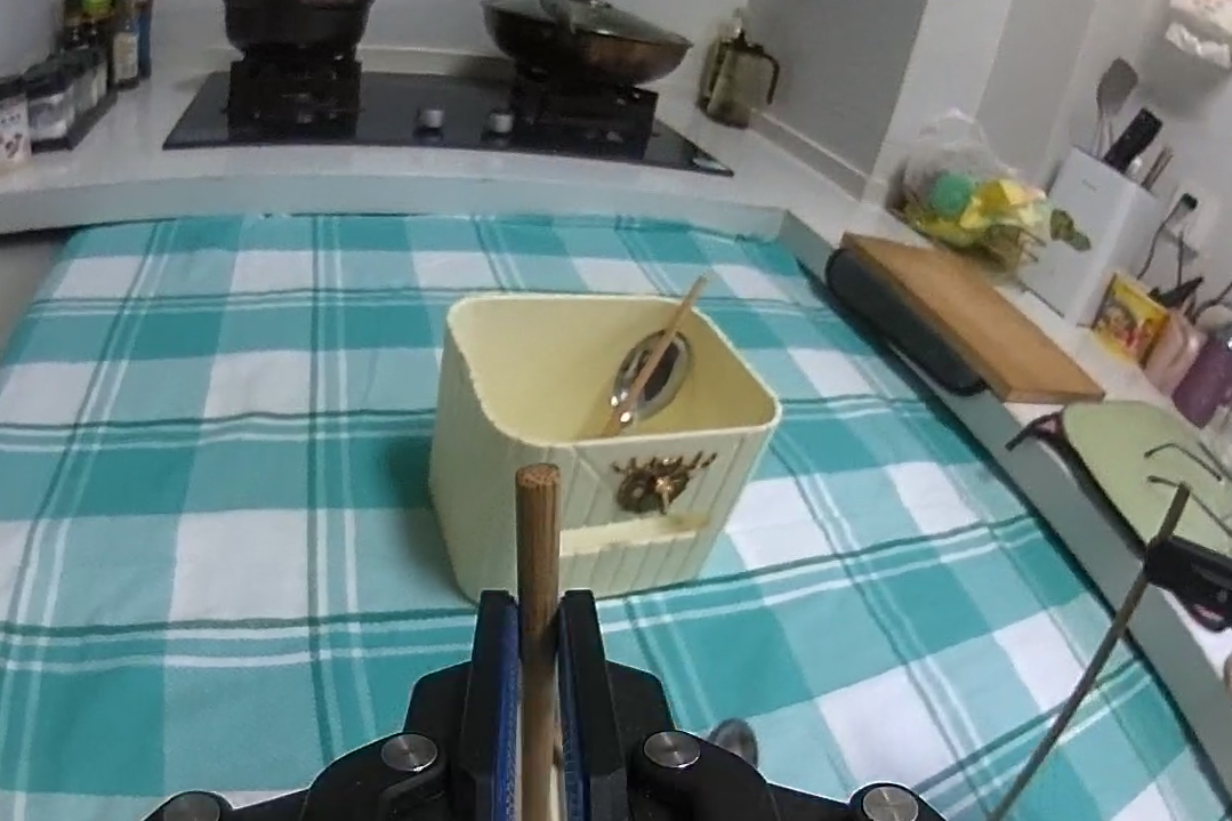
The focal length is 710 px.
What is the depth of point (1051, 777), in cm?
32.1
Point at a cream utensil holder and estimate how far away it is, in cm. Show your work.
Pixel: (525, 364)
Edge pixels: (602, 598), (608, 296)
Size in the image = √((608 − 602)² + (598 − 296)²) = 302 px
True size ≈ 17.7 cm
Distance from the camera = focal length × true size ÷ size in the image = 710 × 17.7 ÷ 302 = 41.6 cm
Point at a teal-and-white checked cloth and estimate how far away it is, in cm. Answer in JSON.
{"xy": [183, 571], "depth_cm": 35.5}
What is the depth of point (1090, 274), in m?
0.774
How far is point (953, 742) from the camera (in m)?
0.343
